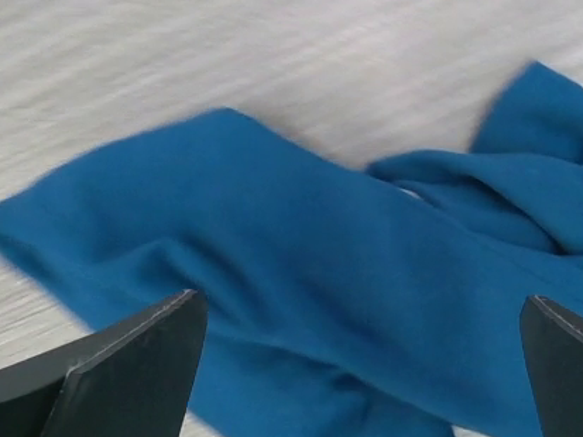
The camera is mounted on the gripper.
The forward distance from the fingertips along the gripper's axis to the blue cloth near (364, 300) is 4.5 cm.
